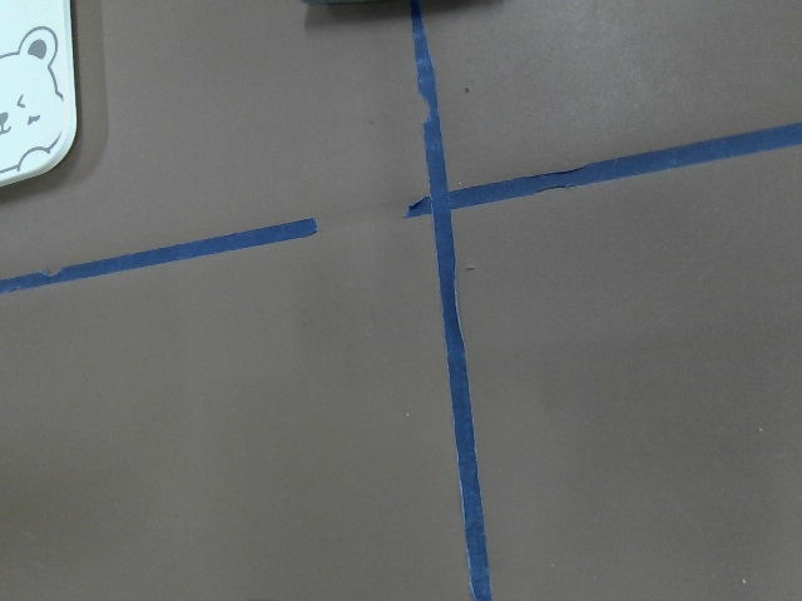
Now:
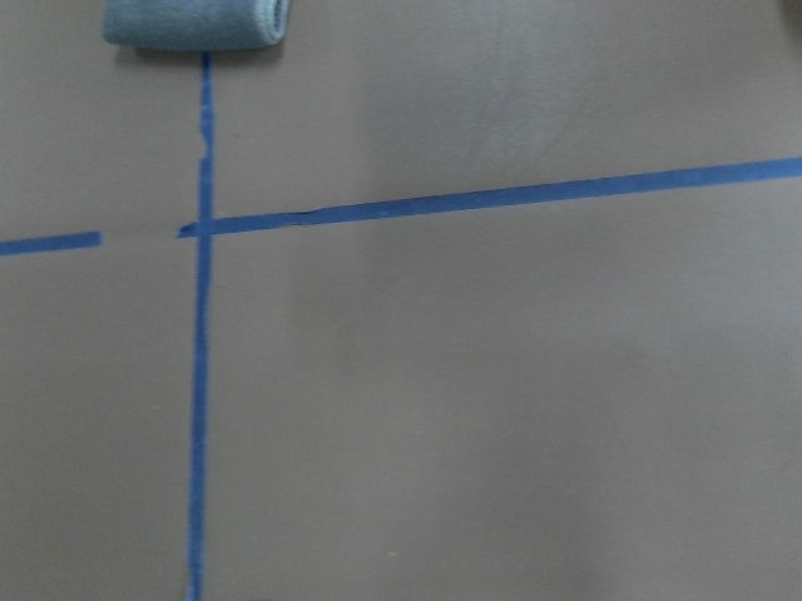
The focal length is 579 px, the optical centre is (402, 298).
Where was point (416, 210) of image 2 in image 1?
[717, 153]
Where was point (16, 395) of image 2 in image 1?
[240, 411]
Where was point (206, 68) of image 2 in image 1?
[416, 16]
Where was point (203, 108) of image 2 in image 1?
[420, 63]
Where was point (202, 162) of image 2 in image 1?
[427, 126]
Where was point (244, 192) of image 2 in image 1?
[485, 155]
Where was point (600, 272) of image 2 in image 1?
out of view
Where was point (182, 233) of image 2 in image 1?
[415, 211]
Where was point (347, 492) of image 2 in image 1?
[667, 504]
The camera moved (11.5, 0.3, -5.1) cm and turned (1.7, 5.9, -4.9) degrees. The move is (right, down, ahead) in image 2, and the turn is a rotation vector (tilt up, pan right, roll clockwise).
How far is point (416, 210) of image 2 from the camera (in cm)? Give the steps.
Match in image 1: (717, 153)
Lens distortion: small
Without the rotation = (717, 153) rotated by (-1.7, -5.9, 4.9) degrees = (652, 201)
Shift in x = 652 - 416 = 236 px
Pixels from centre = 652 - 402 = 250 px
Depth = (focal length * move right - pixels from centre * move ahead) / shift = (579 * 11.5 - 250 * (-5.1)) / 236 = (6658.5 - (-1275)) / 236 = 7933.5 / 236 = 33.6 cm
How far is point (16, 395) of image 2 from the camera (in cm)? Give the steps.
Match in image 1: (240, 411)
Lens distortion: small
Without the rotation = (240, 411) rotated by (-1.7, -5.9, 4.9) degrees = (162, 416)
Shift in x = 162 - 16 = 146 px
Pixels from centre = 162 - 402 = -240 px
Depth = (focal length * move right - pixels from centre * move ahead) / shift = (579 * 11.5 - (-240) * (-5.1)) / 146 = (6658.5 - 1224) / 146 = 5434.5 / 146 = 37.2 cm
